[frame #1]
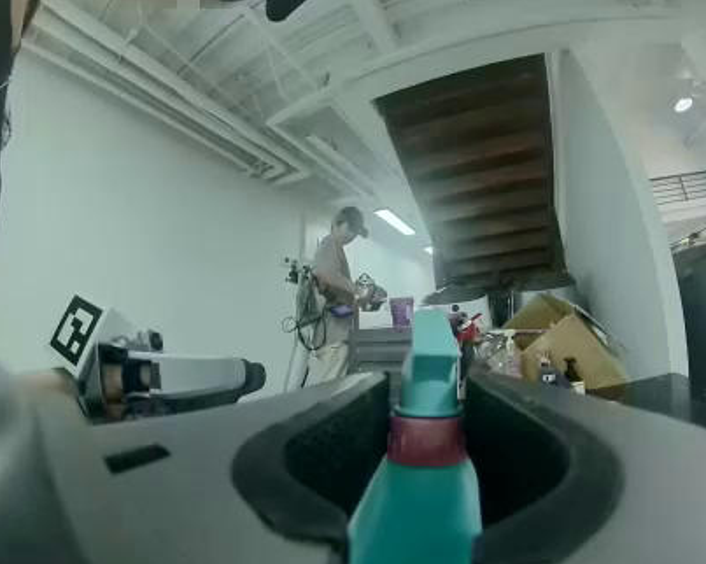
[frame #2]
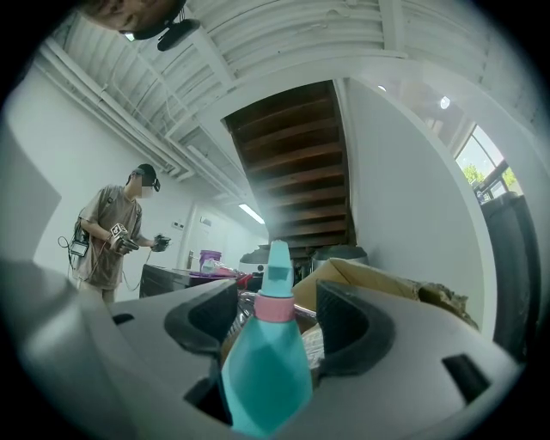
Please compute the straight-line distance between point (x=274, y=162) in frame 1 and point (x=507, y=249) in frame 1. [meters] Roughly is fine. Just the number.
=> 2.4
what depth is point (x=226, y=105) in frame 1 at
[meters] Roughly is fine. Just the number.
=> 1.9
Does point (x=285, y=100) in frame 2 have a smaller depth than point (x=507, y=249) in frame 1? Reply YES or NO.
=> YES
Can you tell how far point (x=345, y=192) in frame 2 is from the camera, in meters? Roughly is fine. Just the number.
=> 1.5
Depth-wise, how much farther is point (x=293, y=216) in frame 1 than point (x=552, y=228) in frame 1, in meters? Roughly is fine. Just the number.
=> 0.9
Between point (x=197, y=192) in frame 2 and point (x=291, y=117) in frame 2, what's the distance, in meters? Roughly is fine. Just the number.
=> 2.1
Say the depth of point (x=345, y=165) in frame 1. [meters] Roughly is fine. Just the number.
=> 2.4
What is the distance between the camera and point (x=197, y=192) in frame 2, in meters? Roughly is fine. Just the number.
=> 2.3
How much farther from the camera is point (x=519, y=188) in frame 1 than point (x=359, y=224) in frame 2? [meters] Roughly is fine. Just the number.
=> 0.4
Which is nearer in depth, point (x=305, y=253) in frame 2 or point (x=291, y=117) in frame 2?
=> point (x=291, y=117) in frame 2
